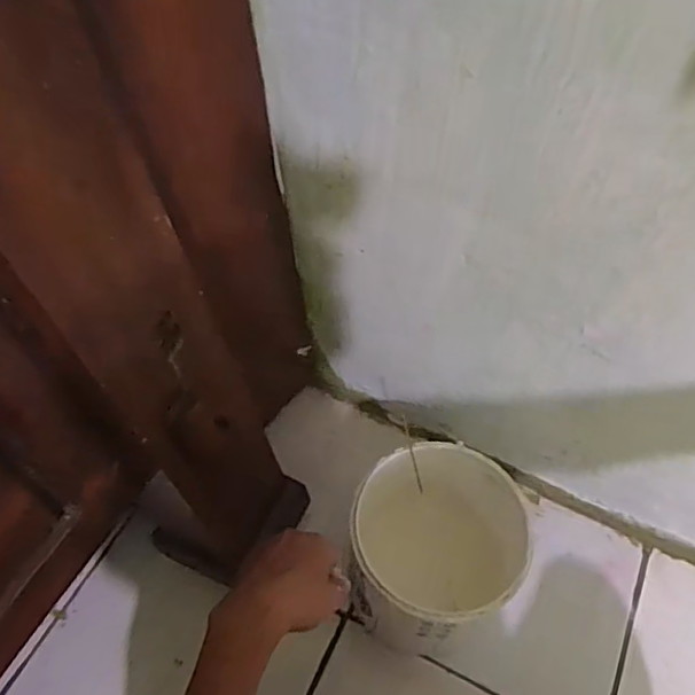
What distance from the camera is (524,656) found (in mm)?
744

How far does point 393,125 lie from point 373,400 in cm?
45.6

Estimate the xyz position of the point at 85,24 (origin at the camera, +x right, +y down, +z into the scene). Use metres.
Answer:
(-0.144, -0.177, 0.355)

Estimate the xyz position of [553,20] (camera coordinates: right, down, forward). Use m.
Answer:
(0.134, -0.214, 0.422)

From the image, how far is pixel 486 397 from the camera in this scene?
0.774 m

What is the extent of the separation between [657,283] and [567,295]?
0.268 ft

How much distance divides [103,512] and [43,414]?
12.7cm

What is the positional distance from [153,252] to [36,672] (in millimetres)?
554

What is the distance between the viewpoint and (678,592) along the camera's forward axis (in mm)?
800

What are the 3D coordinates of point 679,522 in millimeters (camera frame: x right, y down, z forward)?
(402, 212, 783)

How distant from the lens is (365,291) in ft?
2.466

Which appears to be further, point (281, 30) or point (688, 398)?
point (688, 398)

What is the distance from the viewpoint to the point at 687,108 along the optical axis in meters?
0.423

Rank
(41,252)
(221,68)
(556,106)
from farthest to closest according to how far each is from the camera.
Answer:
(221,68) > (556,106) > (41,252)

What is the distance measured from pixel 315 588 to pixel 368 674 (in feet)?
1.146

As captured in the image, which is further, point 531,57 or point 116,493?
point 116,493

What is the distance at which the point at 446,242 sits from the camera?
62.2cm

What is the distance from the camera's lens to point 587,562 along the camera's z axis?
81.1cm

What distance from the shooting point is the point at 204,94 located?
511 mm

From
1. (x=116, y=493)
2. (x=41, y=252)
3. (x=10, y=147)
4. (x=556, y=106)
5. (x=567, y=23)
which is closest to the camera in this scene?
(x=10, y=147)

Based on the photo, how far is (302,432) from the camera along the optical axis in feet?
2.975

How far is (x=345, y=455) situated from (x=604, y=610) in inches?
14.94
